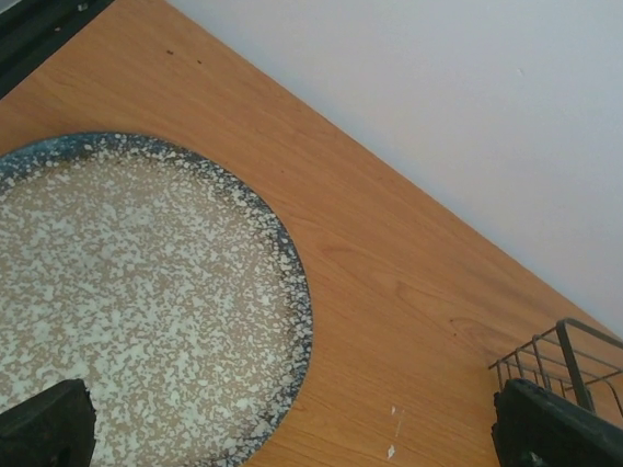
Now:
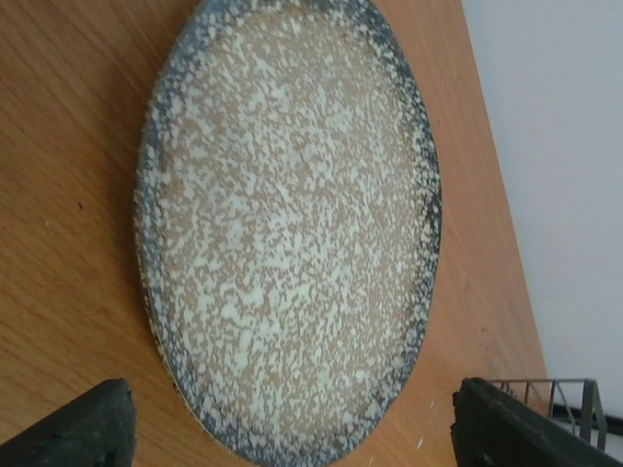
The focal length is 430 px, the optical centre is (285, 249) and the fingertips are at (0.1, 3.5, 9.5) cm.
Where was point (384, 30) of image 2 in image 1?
[154, 142]
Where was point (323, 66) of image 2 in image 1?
[104, 190]
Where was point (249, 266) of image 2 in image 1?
[64, 349]
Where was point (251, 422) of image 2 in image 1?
out of view
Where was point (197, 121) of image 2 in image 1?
out of view
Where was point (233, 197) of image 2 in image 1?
[33, 306]
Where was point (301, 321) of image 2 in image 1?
[142, 375]
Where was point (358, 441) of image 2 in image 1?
[240, 459]
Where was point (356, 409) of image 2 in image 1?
[240, 433]
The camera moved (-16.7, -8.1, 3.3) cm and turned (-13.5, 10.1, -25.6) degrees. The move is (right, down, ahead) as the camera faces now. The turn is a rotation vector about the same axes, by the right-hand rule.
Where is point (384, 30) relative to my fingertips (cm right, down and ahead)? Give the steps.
Same point in image 1: (154, 142)
Lens distortion: small
With the camera's turn undone = (154, 142) rotated by (13.5, -10.1, 25.6) degrees = (145, -59)
Parallax in x = 145 - 384 = -239 px
Pixels from centre = 145 - 285 = -140 px
Depth = (focal length · move right - pixels from centre · move ahead) / parallax = (430 · (-16.7) - (-140) · 3.3) / (-239) = (-7181 - (-462)) / (-239) = -6719 / (-239) = 28.1 cm
Right of the camera ≈ 6.6 cm
Down from the camera ≈ -14.5 cm
From the fingertips = (right, down, depth) - fingertips = (6.6, -14.5, 28.1) - (0.1, 3.5, 9.5) = (6.5, -18.0, 18.6) cm
Between the fingers? no
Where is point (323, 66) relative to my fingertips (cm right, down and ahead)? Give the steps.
Same point in image 1: (104, 190)
Lens distortion: small
With the camera's turn undone = (104, 190) rotated by (13.5, -10.1, 25.6) degrees = (65, -35)
Parallax in x = 65 - 323 = -258 px
Pixels from centre = 65 - 285 = -220 px
Depth = (focal length · move right - pixels from centre · move ahead) / parallax = (430 · (-16.7) - (-220) · 3.3) / (-258) = (-7181 - (-726)) / (-258) = -6455 / (-258) = 25.0 cm
Right of the camera = (x - centre x) · depth / focal length = (323 - 285) · 25.0 / 430 = 2.2 cm
Down from the camera = (y - centre y) · depth / focal length = (66 - 249) · 25.0 / 430 = -10.6 cm
From the fingertips = (right, down, depth) - fingertips = (2.2, -10.6, 25.0) - (0.1, 3.5, 9.5) = (2.1, -14.1, 15.5) cm
Between the fingers? no
